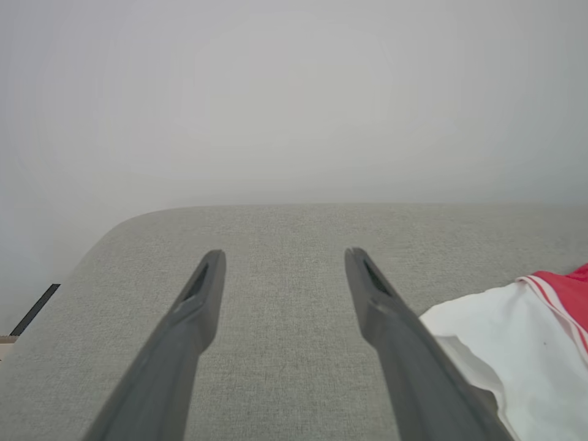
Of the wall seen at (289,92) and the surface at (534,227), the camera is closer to the surface at (534,227).
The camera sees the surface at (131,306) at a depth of 27.9 centimeters.
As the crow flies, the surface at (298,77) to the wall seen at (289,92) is 2.6 centimeters.
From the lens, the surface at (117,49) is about 43.3 centimeters away.
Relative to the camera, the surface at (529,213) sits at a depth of 35.2 centimeters.
